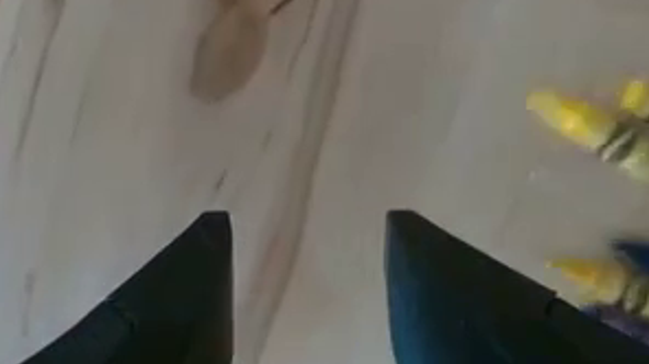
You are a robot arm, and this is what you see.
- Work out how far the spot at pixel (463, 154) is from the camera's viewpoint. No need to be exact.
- 0.19 m
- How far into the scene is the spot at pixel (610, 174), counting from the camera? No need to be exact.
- 0.18 m
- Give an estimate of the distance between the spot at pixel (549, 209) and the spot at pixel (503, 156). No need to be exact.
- 0.02 m
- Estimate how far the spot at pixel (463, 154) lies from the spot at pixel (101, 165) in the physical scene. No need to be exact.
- 0.10 m
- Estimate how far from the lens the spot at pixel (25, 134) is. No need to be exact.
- 0.19 m
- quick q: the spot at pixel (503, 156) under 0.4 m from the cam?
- yes
